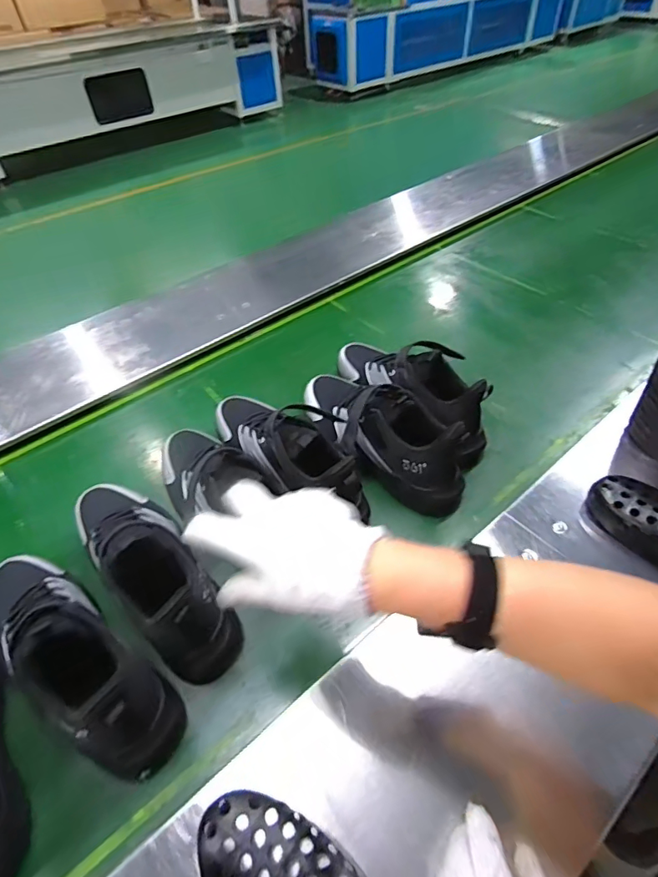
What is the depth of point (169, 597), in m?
0.470
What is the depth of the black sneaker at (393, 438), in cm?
64.2
